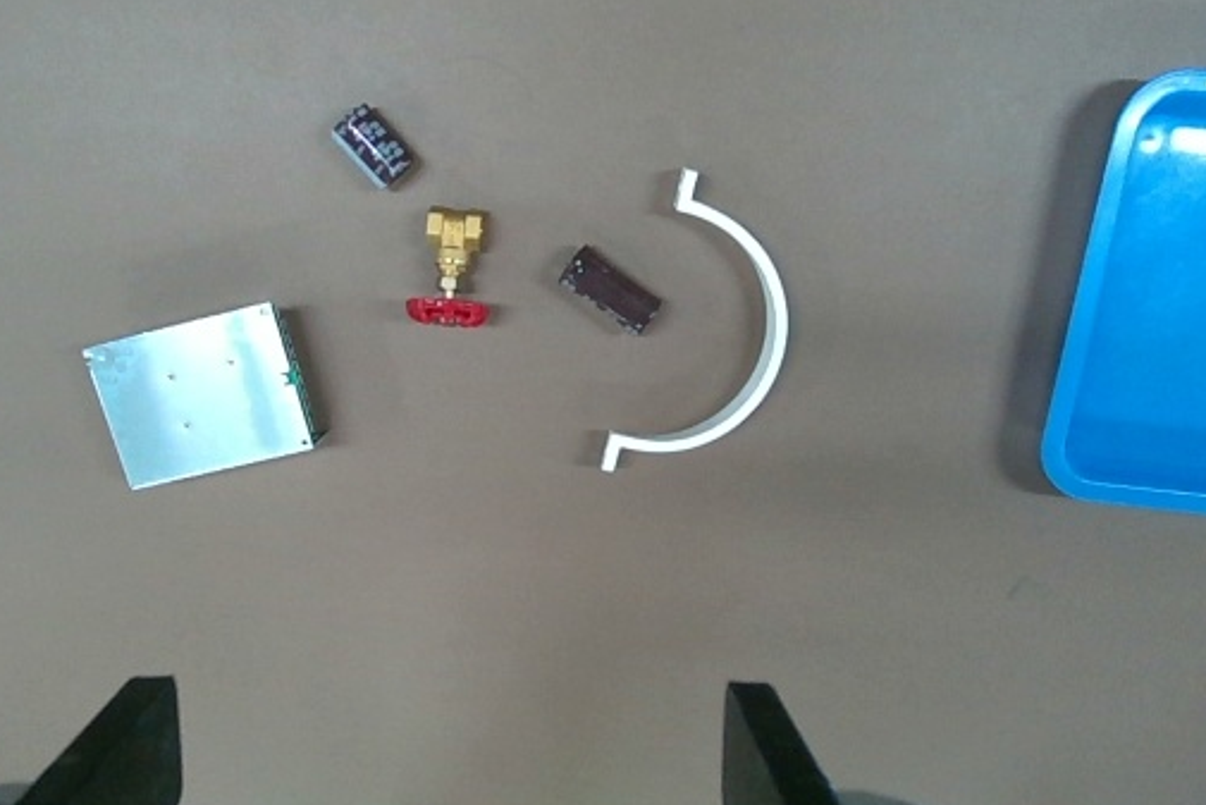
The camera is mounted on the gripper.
distance from camera to the metal plate @ (201,397)? In inches, please.
Answer: 23.4 inches
distance from camera to the curved white clip? In inches, please.
Answer: 23.0 inches
Would the metal plate @ (201,397) go between two walls 3 inches apart?
Answer: no
